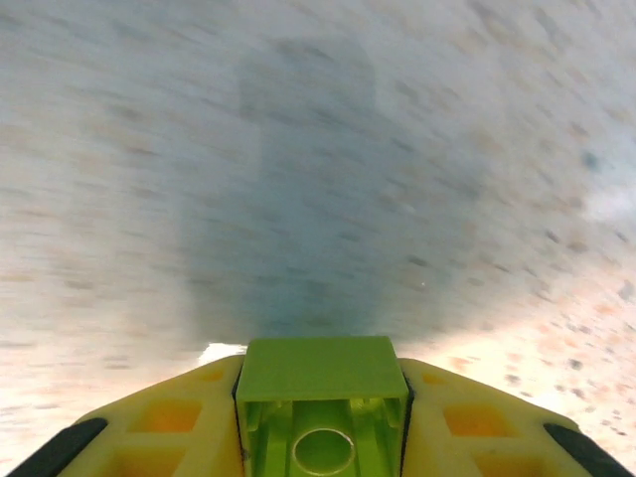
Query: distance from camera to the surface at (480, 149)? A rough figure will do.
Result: 4 inches
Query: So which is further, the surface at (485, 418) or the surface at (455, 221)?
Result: The surface at (455, 221)
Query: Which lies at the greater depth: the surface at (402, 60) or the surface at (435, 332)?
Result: The surface at (435, 332)
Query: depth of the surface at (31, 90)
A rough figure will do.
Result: 3 inches
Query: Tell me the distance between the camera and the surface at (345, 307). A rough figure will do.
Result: 4 inches
